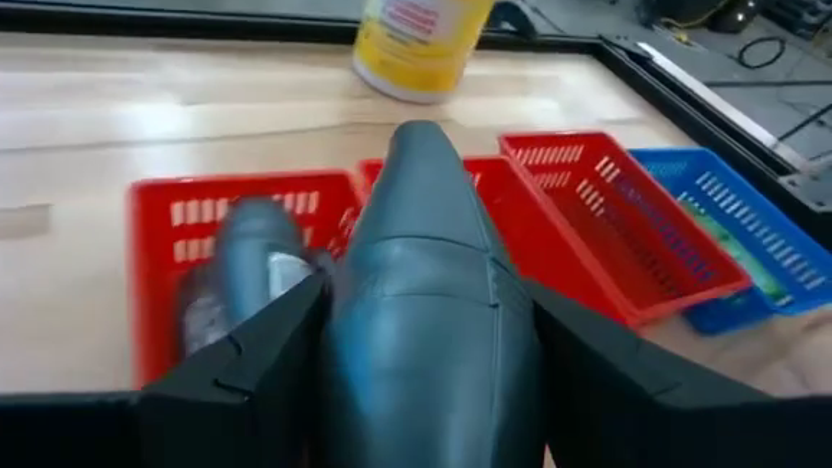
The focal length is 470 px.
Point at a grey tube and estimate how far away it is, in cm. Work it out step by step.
Position in the image: (415, 242)
Endpoints: (334, 295), (528, 295)
Span in the image = 528 - 334 = 194 px
Physical span: about 3.6 cm
Distance = focal length * physical span / span in the image = 470 * 3.6 / 194 = 8.7 cm
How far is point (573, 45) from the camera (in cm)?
63.0
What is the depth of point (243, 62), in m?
0.406
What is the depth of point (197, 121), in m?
0.338
